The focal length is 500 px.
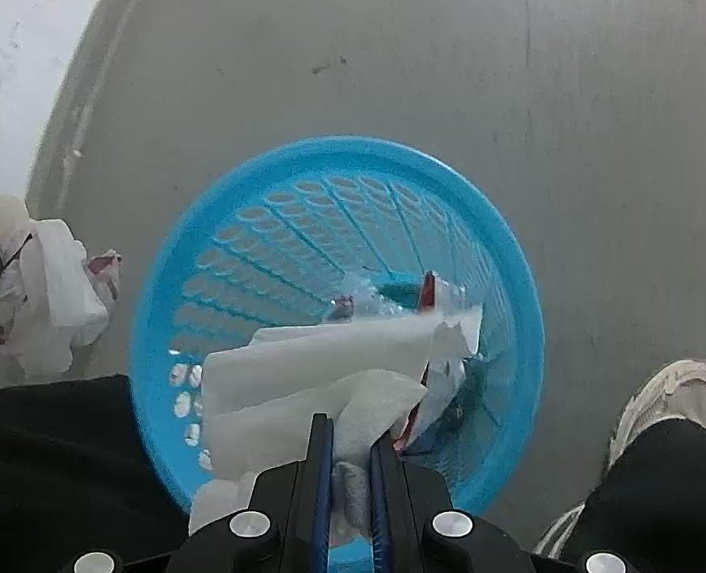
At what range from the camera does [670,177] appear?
47.1 cm

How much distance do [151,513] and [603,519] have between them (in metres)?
0.34

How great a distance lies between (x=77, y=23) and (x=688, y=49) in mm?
962

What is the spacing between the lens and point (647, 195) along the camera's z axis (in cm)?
47.6

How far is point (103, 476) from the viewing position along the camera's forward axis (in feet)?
1.06

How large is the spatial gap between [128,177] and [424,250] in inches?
19.90

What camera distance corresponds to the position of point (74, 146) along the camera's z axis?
0.74m

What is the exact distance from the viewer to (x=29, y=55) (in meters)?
0.63

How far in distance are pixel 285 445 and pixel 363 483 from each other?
1.07 inches

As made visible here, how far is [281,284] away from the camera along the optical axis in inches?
17.60

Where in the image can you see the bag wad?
[50, 282]

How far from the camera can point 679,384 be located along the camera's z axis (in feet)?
1.27

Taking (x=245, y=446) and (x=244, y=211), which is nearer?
(x=245, y=446)

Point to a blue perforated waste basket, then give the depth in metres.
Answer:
(285, 185), 0.340 metres

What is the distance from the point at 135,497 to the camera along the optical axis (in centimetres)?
33.9

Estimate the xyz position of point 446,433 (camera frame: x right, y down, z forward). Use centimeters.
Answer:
(8.9, 13.9, 45.5)

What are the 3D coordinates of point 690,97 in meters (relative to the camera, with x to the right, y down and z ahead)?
(0.409, -0.235, 0.476)

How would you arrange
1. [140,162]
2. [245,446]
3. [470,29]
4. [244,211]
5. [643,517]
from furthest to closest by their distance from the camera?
[140,162]
[470,29]
[244,211]
[643,517]
[245,446]

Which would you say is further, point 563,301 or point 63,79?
point 63,79
